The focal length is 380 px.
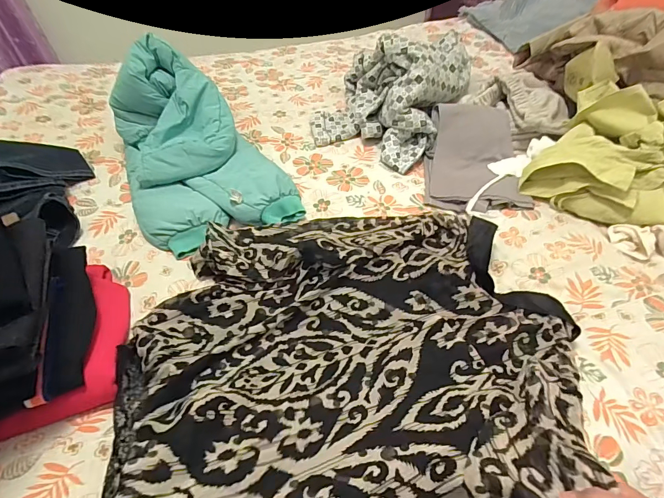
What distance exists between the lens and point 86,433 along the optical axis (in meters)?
0.494

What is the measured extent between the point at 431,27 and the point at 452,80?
2.103ft

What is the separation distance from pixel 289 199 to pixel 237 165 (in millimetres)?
148

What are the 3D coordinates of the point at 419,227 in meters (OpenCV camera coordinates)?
(0.153, -0.038, 0.672)

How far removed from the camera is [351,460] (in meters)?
0.406

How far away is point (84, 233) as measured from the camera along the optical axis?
708 millimetres

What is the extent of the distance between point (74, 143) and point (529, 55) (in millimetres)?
1175

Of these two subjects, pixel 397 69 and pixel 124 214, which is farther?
pixel 397 69

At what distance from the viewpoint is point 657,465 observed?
467 mm

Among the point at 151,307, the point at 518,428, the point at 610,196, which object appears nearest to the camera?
the point at 518,428

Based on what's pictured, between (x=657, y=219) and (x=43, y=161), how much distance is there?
115.5cm

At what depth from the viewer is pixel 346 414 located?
0.461 m

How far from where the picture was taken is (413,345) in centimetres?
53.9

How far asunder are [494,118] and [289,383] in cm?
71.8

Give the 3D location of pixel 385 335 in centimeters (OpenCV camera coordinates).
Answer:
(7.9, 12.6, 55.7)

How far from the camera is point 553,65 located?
1.041 metres

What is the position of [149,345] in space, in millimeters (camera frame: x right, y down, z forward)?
(-243, 128, 509)

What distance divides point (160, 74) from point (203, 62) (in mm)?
491

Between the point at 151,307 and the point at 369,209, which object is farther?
the point at 369,209

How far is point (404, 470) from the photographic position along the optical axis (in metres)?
0.382

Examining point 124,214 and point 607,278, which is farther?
point 124,214

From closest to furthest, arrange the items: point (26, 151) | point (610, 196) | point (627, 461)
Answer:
point (627, 461) < point (610, 196) < point (26, 151)

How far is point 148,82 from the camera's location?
0.777m
